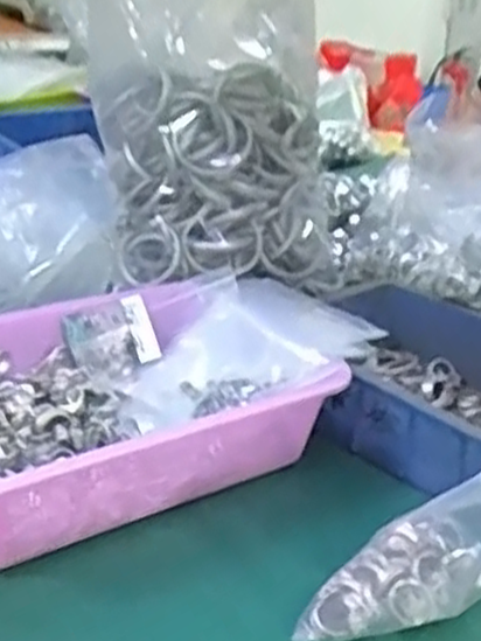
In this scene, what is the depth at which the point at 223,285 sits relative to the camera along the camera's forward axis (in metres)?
0.72

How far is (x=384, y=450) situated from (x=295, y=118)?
33.3cm

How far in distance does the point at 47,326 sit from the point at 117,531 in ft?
0.62

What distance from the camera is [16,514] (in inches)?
19.36

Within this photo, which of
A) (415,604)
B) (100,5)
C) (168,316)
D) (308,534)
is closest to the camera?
(415,604)

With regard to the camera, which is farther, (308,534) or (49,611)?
(308,534)

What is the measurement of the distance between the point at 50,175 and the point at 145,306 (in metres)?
0.34

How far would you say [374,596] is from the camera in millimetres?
483

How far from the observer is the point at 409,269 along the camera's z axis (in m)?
0.84

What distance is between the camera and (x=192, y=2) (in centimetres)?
77.4

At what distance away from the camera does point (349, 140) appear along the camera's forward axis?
1.42m

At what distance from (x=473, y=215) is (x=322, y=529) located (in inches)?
16.83

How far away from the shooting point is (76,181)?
1012 mm

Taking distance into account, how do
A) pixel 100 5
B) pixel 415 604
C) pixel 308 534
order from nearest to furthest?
1. pixel 415 604
2. pixel 308 534
3. pixel 100 5

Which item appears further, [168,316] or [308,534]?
[168,316]

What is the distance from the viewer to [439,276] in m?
0.78

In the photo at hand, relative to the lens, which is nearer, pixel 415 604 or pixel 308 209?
pixel 415 604

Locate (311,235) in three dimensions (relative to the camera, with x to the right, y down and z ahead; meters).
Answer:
(0.067, -0.079, 0.838)

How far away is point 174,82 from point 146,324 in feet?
0.72

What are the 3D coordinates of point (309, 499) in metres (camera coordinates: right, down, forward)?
(0.049, 0.126, 0.612)

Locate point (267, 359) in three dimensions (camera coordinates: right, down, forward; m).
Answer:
(0.020, 0.029, 0.650)

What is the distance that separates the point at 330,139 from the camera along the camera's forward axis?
139.2 cm

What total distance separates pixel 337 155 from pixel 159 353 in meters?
0.77
